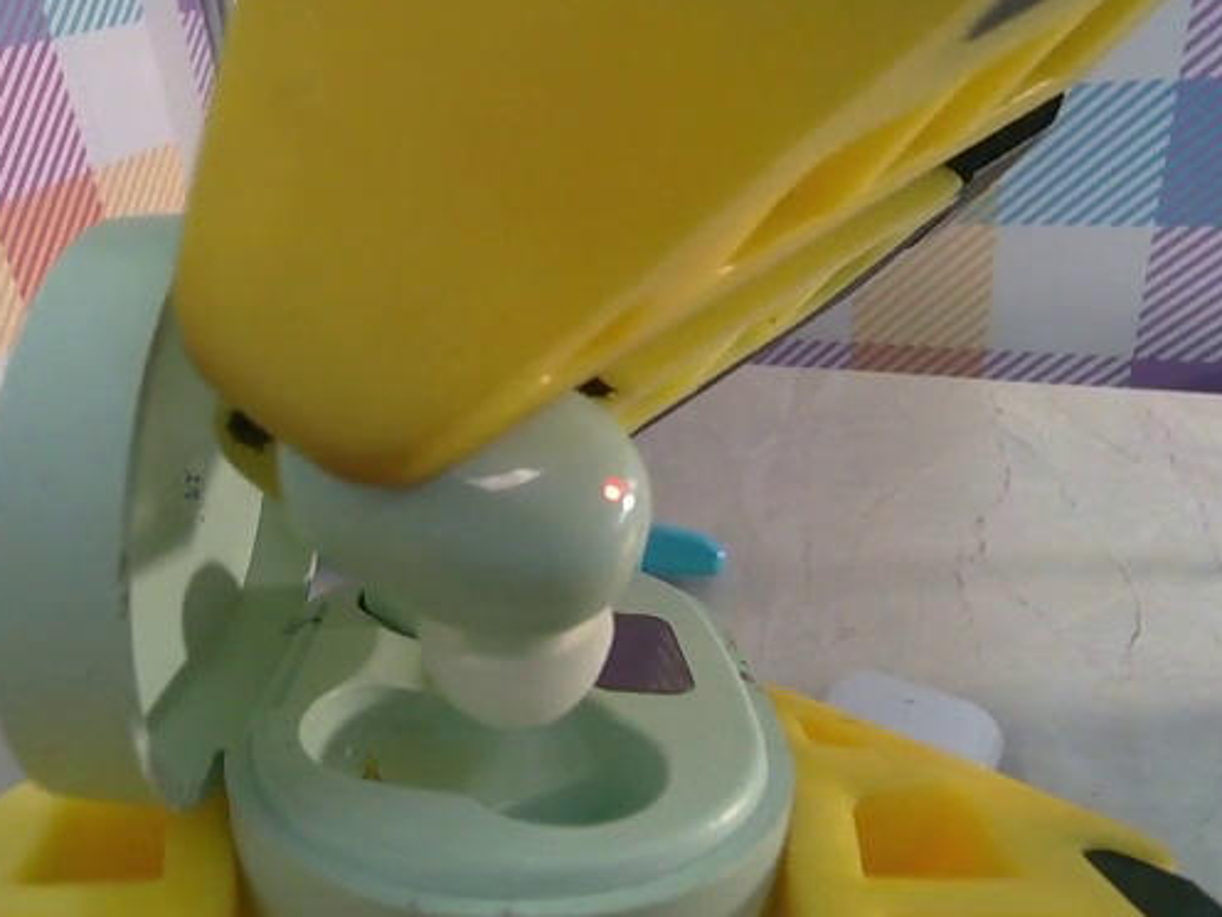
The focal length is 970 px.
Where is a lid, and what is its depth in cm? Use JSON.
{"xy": [139, 575], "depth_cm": 5.2}
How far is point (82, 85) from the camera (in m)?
0.657
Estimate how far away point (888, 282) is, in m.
0.669
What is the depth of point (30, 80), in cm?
61.9
